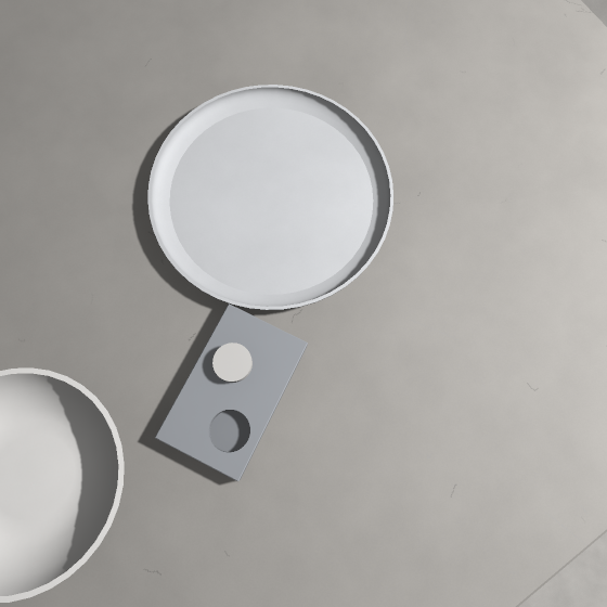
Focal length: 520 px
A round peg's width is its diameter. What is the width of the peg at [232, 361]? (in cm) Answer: 2 centimetres
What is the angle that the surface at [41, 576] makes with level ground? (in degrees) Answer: 58 deg
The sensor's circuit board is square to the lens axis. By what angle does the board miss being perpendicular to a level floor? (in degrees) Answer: 76 deg
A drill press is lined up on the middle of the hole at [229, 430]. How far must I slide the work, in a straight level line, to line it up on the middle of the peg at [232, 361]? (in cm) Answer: 4 centimetres
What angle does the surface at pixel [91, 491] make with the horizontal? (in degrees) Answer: 27 deg
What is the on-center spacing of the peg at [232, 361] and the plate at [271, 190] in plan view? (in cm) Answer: 11 centimetres
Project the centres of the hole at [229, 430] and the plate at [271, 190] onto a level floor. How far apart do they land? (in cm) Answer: 15 centimetres
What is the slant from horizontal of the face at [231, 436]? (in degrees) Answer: 0 deg
